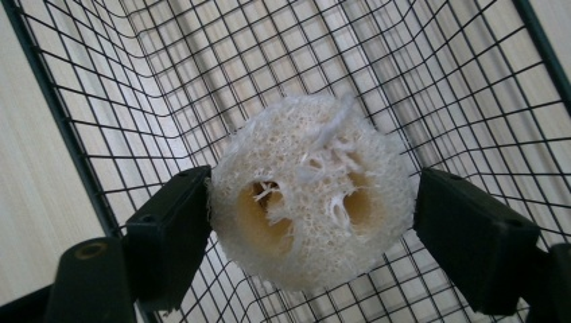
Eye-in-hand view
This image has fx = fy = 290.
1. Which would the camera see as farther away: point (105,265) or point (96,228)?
Point (96,228).
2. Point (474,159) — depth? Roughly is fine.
16 centimeters.
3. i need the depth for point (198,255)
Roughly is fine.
8 centimeters.
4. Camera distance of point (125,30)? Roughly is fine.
18 centimeters.
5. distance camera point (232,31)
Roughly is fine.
17 centimeters.
